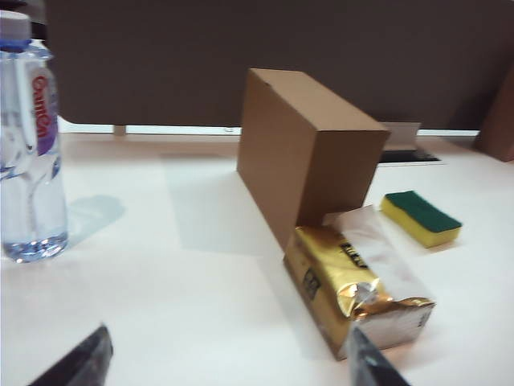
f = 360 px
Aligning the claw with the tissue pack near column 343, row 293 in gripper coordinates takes 0.082 metres right and 0.170 metres down.
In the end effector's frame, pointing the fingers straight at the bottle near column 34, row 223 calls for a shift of 0.224 metres left and 0.125 metres down.
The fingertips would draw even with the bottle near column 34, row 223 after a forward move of 0.242 metres.
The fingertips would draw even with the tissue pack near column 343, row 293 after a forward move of 0.192 metres.
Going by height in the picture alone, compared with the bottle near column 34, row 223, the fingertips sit lower.
